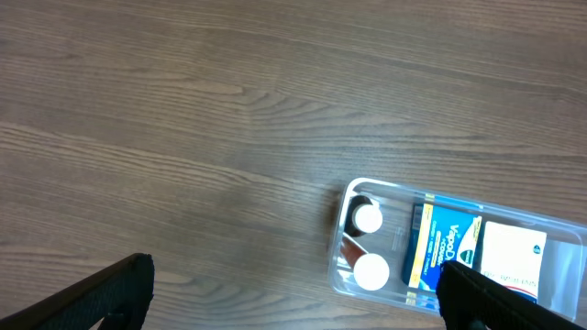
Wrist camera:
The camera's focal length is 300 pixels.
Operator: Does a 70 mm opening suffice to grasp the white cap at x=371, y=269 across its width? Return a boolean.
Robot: true
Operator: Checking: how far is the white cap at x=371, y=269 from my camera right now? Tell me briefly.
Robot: The white cap at x=371, y=269 lies at roughly 28.6 cm from the camera.
